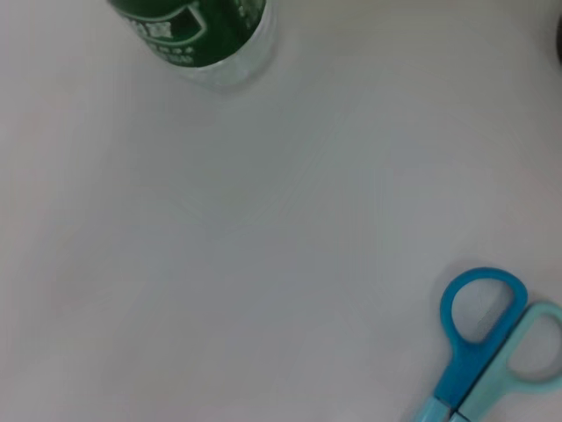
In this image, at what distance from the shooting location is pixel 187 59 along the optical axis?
0.215m

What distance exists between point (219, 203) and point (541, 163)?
0.450 feet

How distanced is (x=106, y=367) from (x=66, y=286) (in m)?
0.044

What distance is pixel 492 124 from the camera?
0.224 m

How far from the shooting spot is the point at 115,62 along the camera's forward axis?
0.276 metres

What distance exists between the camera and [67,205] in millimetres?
265

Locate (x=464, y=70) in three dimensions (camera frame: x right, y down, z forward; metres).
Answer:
(0.077, -0.061, 0.232)

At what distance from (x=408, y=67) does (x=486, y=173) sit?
0.194 ft

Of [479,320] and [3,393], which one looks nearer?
[479,320]

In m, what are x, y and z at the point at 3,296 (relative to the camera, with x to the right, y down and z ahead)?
(-0.138, 0.041, 0.262)

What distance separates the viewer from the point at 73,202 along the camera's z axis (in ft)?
0.868

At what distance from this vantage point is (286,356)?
22.3 cm

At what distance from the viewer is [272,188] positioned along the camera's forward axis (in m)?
0.241

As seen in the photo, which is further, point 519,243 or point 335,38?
point 335,38

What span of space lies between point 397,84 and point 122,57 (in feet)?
0.461

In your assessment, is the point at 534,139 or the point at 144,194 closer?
the point at 534,139

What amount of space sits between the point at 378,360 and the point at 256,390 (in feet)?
0.170

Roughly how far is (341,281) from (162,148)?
109mm

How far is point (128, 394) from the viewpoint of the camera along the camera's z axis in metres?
0.236

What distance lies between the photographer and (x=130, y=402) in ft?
0.771

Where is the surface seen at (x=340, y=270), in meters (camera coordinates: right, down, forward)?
(0.023, 0.025, 0.225)
